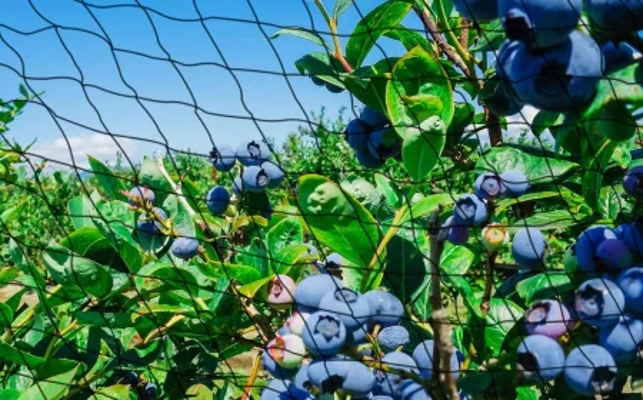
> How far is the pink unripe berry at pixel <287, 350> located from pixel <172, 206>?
17.5 cm
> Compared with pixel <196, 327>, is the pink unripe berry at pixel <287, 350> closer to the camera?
yes
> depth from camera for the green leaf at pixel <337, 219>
48.5 cm
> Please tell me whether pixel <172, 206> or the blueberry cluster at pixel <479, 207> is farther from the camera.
pixel <172, 206>
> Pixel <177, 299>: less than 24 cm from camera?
no
